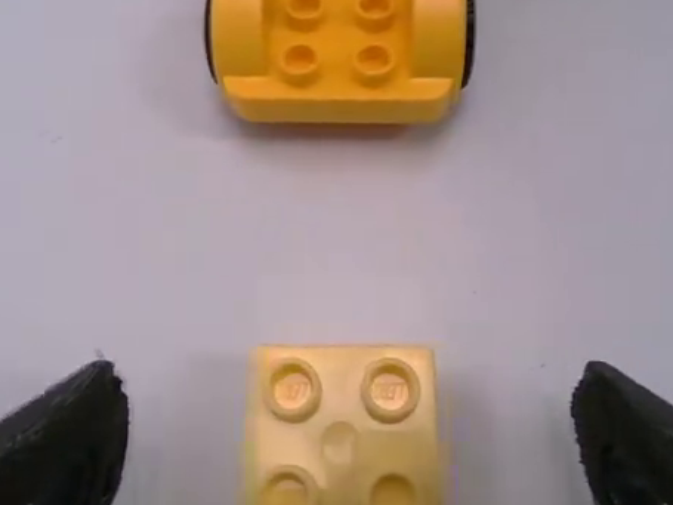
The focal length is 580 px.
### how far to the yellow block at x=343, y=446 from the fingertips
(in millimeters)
8 mm.

